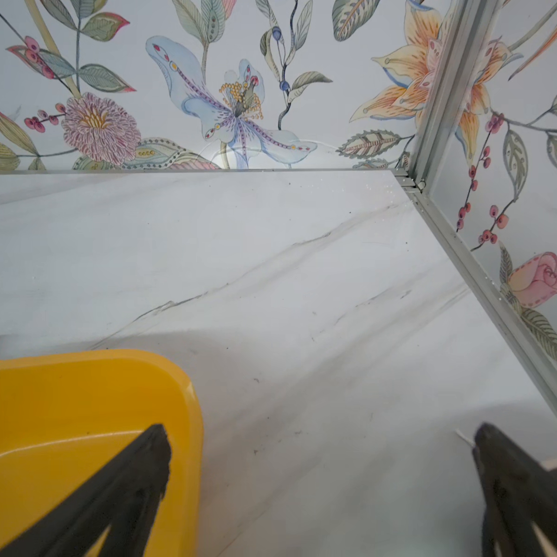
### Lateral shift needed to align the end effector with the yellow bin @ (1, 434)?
I'd say 17.5 centimetres left.

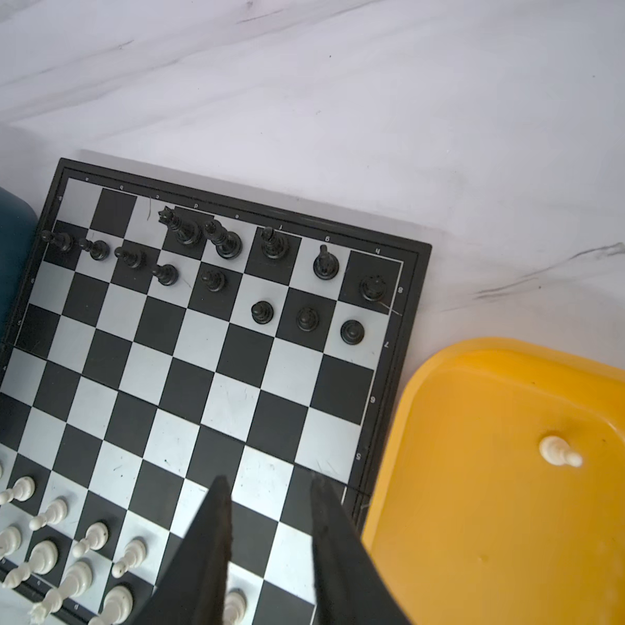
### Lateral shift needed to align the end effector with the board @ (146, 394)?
I'd say 8.8 centimetres left.

